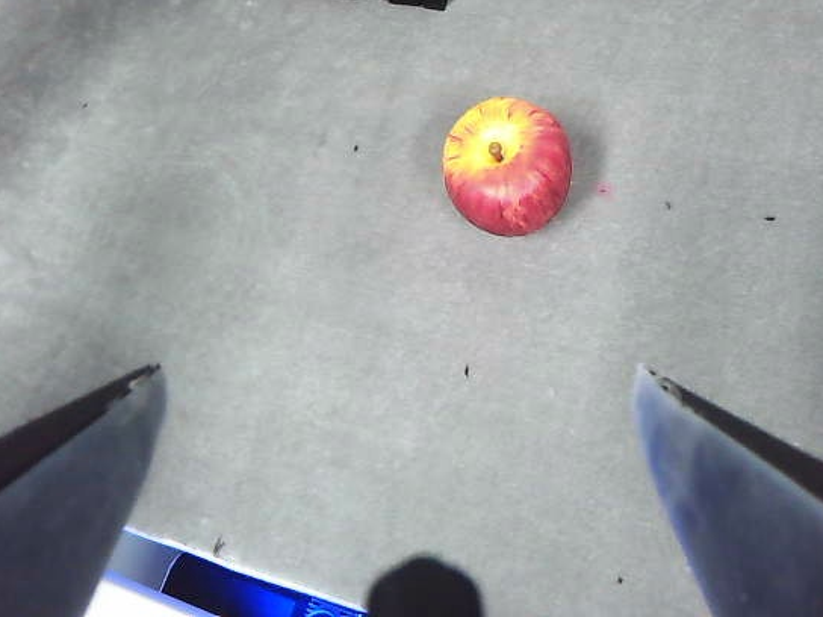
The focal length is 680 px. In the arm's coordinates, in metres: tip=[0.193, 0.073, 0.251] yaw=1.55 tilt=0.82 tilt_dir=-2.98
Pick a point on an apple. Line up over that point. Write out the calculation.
Apple: pixel (506, 162)
Where the gripper would land: (499, 500)
Gap right in the picture ≈ 0.015 m
Gap up in the picture ≈ 0.159 m
Picture right, in the arm's axes = (cos(yaw), sin(yaw)) = (cos(1.55), sin(1.55)) = (0.021, 1.000)
Picture up, in the arm's axes = (-sin(yaw), cos(yaw)) = (-1.000, 0.021)
Move = gap right × picture right + gap up × picture up = 0.015 × (0.021, 1.000) + 0.159 × (-1.000, 0.021) = (-0.159, 0.018) m
New position = tip + move = (0.193, 0.073) + (-0.159, 0.018) = (0.034, 0.091) m
Distance to move = √((-0.159)² + 0.018²) = 0.160 m
Lined up before the move (within 0.02 m)? 0.160 ≥ 0.02, so no
